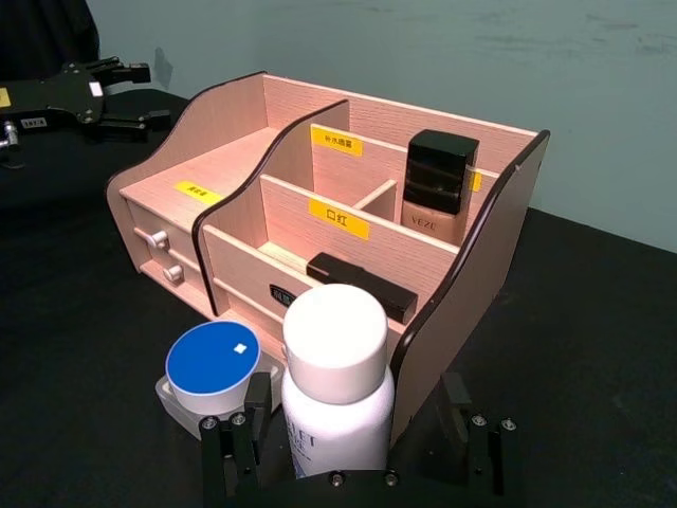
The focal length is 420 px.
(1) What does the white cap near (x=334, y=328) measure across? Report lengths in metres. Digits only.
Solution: 0.033
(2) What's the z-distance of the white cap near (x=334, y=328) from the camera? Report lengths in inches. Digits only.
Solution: 5.5
